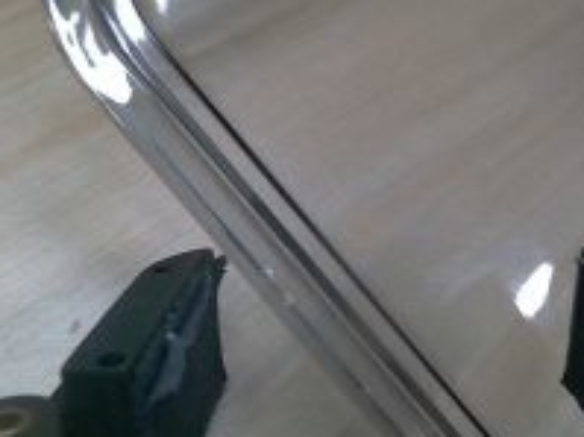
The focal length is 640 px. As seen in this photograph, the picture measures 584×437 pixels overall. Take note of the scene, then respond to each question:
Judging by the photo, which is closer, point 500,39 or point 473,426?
point 473,426

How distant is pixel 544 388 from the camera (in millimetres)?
128

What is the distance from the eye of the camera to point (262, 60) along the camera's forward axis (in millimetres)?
147

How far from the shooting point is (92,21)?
0.448ft

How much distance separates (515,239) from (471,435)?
0.049 meters

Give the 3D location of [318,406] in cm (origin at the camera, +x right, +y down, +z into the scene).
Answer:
(0.5, 3.4, 11.2)

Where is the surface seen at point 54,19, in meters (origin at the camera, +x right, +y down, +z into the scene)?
(-0.048, -0.040, 0.134)

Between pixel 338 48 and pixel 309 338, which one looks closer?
pixel 309 338

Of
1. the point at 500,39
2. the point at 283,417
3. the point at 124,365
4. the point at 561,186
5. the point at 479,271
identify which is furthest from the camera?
the point at 500,39

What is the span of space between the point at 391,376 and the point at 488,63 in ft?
0.313

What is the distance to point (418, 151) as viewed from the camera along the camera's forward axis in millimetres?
148

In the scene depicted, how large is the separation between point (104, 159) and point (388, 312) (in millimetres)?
62

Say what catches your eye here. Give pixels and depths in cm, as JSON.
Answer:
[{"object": "lid", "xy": [532, 92], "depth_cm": 17.2}]

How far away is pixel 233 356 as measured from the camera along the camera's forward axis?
112mm

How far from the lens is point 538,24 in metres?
0.187

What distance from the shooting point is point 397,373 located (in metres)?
0.120

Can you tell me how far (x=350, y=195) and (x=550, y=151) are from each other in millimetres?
62

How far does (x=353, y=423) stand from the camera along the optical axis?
0.112 meters
